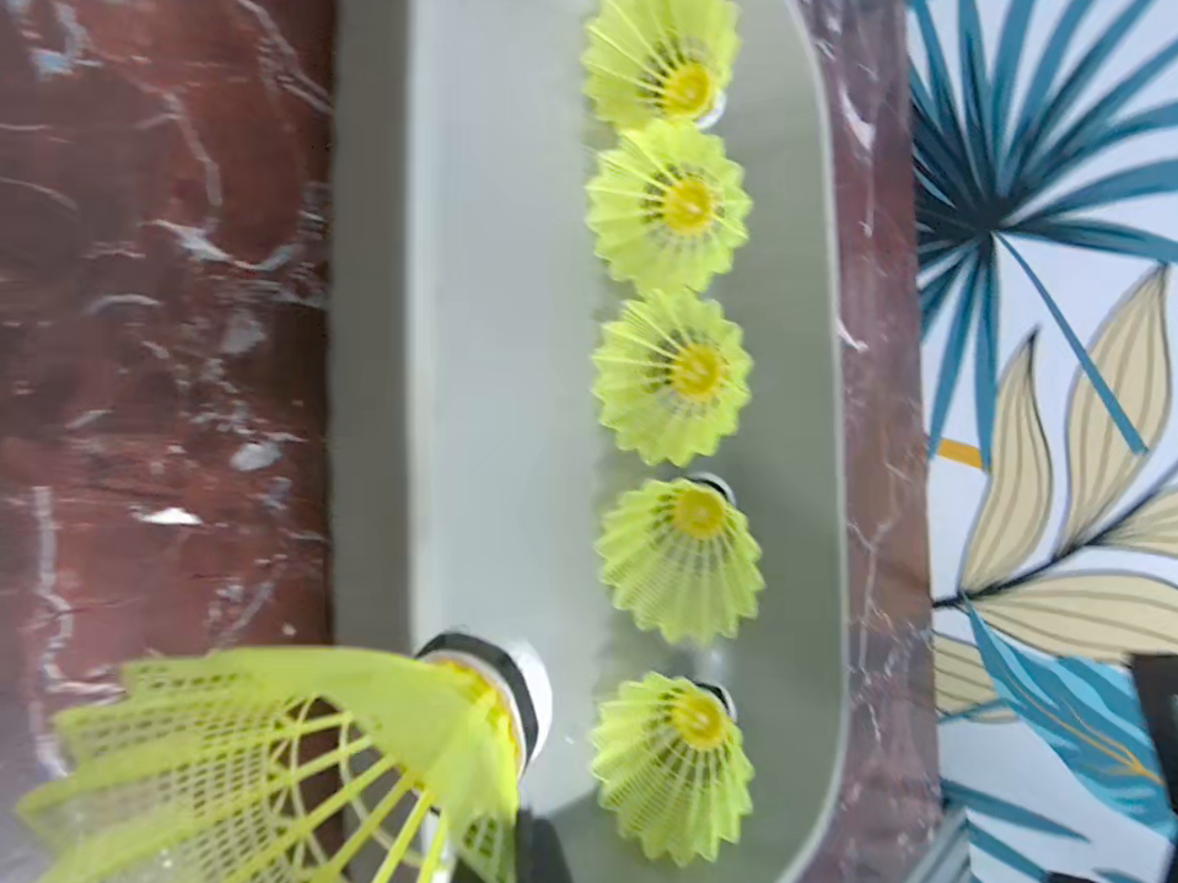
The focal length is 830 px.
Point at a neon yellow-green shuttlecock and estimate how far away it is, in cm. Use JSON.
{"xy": [668, 748], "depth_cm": 33.4}
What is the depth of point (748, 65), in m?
0.383
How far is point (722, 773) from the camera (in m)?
0.315
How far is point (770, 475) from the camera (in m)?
0.396
